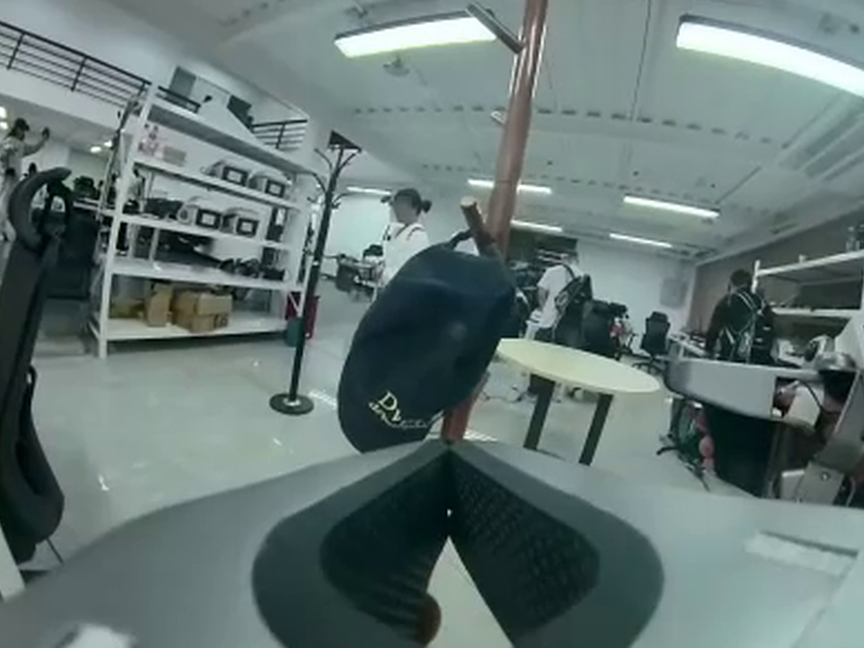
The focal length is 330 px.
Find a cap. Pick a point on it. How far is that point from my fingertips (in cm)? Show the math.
Where the fingertips would meet: at (472, 430), depth ~ 11.0 cm
Cap: at (415, 352), depth ~ 28.7 cm
Ahead = object depth - fingertip depth = 28.7 - 11.0 = 17.7 cm
Right of the fingertips ~ -3.8 cm
Down from the fingertips ~ 1.4 cm
Distance = sqrt(ahead**2 + right**2 + down**2) = sqrt(17.7**2 + (-3.8)**2 + 1.4**2) = 18.2 cm
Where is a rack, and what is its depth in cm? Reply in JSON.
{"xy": [517, 92], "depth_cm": 39.3}
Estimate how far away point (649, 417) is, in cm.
335.9
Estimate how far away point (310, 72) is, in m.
3.18
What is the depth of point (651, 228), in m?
5.37
